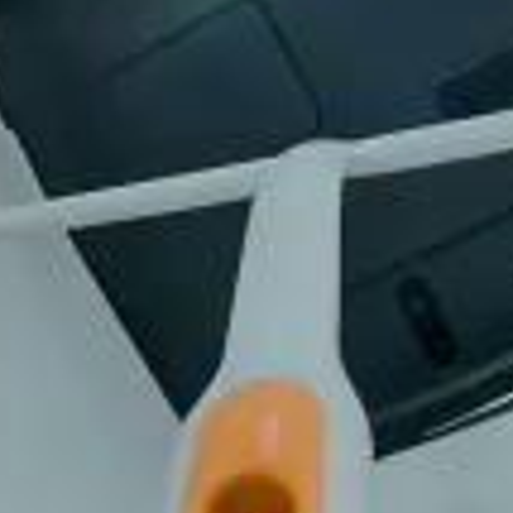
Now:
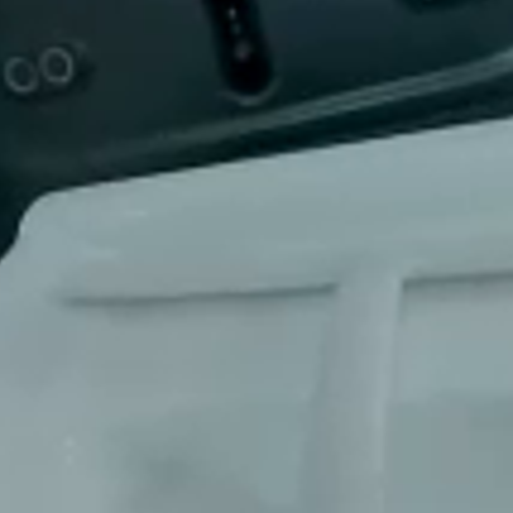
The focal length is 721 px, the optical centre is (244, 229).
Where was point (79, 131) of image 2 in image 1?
hidden
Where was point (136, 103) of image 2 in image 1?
[375, 388]
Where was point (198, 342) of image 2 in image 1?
out of view
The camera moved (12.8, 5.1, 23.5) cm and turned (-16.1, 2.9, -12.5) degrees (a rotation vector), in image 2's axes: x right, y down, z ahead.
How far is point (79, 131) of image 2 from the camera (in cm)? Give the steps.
Match in image 1: hidden, so can't triangulate
Estimated depth ≈ 40.8 cm
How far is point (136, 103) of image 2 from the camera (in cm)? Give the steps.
Match in image 1: (375, 388)
Lens distortion: small
With the camera's turn undone = (375, 388) rotated by (16.1, -2.9, 12.5) degrees = (320, 204)
Disparity in x = 320 - 136 = 184 px
Pixels from centre = 320 - 244 = 76 px
Depth = (focal length · move right - pixels from centre · move ahead) / disparity = (721 · 12.8 - 76 · 23.5) / 184 = (9228.8 - 1786) / 184 = 7442.8 / 184 = 40.5 cm
